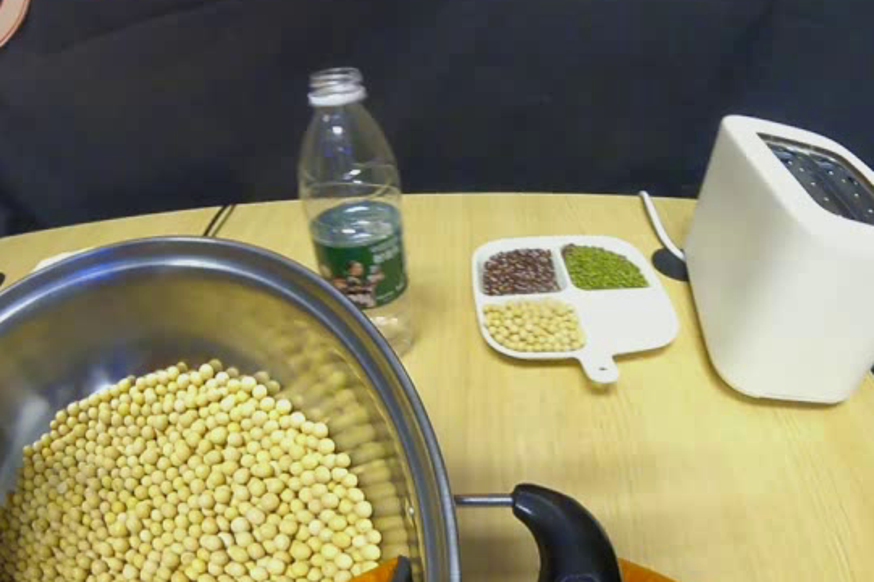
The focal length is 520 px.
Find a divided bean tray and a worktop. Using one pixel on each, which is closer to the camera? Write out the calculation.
Divided bean tray: pixel (569, 299), depth: about 39.0 cm
Worktop: pixel (747, 503), depth: about 26.5 cm
Compare the depths: 26.5 < 39.0
Closer: worktop
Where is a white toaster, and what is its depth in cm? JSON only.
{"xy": [803, 261], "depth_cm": 25.0}
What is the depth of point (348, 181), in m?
0.26
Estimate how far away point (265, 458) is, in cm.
18.1
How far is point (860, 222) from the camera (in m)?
0.25
